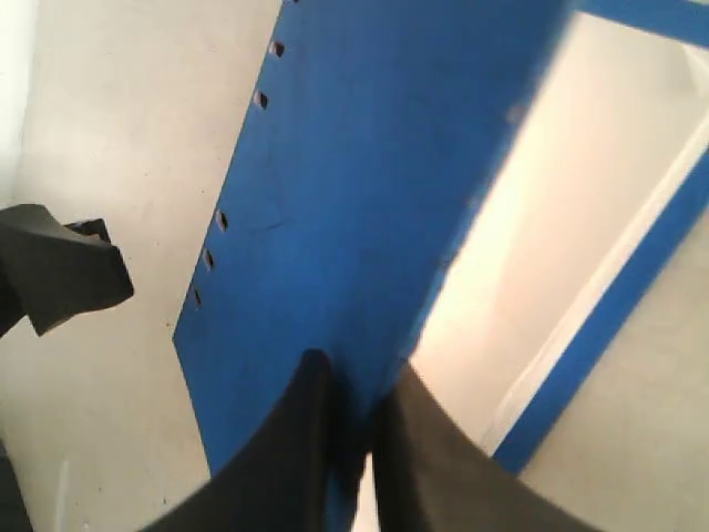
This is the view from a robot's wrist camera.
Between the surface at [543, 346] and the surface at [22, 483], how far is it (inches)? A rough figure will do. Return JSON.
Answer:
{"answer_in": 22}
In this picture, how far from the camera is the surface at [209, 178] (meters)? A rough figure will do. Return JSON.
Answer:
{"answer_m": 0.29}
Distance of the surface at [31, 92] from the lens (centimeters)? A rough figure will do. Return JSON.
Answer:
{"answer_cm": 67}
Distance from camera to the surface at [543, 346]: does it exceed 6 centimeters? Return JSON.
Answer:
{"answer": true}
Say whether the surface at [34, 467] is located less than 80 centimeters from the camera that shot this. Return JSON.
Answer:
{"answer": true}
